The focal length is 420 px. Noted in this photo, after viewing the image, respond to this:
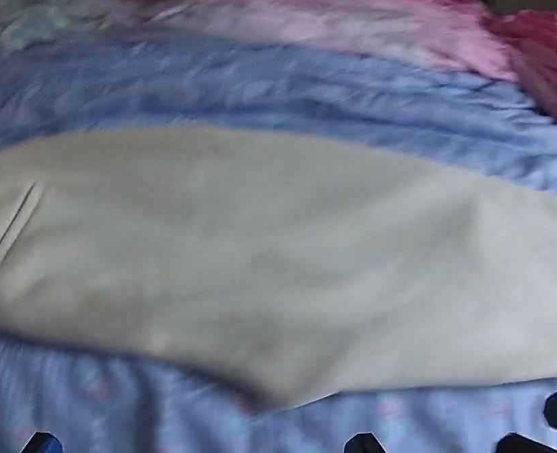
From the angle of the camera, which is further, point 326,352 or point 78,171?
point 78,171

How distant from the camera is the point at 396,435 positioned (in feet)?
0.84

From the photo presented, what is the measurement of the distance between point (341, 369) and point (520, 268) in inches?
9.73

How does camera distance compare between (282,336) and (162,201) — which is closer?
(282,336)

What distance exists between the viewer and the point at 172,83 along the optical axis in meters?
0.43

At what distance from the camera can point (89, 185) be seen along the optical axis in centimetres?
34.5

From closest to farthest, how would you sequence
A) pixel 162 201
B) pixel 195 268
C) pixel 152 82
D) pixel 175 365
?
pixel 175 365 → pixel 195 268 → pixel 162 201 → pixel 152 82

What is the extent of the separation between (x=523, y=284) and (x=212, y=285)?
0.30 metres

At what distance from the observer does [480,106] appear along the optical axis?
58.0 centimetres

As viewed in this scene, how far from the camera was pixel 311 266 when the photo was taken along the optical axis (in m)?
0.32

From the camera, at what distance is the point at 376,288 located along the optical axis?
317mm

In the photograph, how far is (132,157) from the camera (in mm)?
363

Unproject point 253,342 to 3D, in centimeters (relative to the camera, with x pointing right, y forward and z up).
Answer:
(-1.6, 26.3, -7.5)

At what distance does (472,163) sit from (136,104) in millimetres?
389

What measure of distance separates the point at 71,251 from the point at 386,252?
0.839 feet

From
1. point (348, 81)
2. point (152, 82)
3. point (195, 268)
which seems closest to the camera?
point (195, 268)

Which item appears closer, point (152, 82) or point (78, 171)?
point (78, 171)

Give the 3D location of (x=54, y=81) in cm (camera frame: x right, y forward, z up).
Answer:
(-27.0, 45.6, 20.3)

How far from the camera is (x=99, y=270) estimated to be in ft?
0.93

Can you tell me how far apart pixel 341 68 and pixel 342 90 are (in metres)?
0.09

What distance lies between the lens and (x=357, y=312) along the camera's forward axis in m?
0.29

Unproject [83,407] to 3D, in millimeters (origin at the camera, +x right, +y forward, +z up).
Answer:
(-131, 237, -119)

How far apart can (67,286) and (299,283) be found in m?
0.17
